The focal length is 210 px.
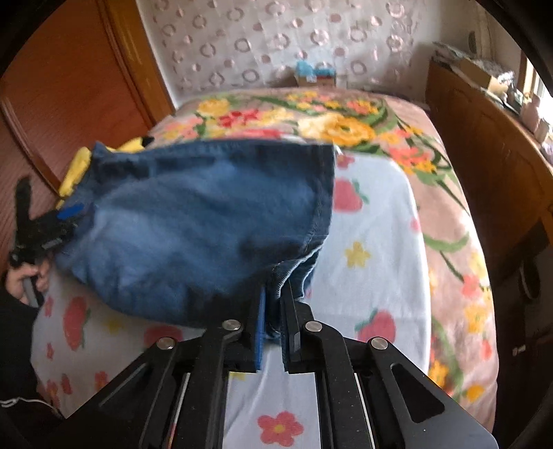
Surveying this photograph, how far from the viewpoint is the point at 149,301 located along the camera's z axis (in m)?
0.156

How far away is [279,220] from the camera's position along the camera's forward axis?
19.5cm

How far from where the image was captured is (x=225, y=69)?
1483 millimetres

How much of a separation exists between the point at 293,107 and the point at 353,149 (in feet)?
1.402

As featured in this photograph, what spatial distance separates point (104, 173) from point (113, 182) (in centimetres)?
3.9

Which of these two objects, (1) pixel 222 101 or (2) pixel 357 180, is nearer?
(2) pixel 357 180

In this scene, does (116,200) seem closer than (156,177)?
Yes

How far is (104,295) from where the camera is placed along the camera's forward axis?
6.17 inches

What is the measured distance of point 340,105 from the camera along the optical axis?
87.7 cm

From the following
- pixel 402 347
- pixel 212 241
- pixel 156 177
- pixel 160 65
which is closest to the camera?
pixel 402 347

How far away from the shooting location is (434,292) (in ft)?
1.177

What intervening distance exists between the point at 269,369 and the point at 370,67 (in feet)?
6.370

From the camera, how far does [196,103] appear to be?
109.6 centimetres

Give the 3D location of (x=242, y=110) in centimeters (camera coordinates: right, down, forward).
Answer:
(-14.9, -62.2, 98.2)

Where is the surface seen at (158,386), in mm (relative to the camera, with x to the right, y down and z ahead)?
(-34, 48, 45)

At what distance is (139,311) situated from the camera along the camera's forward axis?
15.5 cm

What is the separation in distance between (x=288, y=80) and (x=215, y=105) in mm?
891
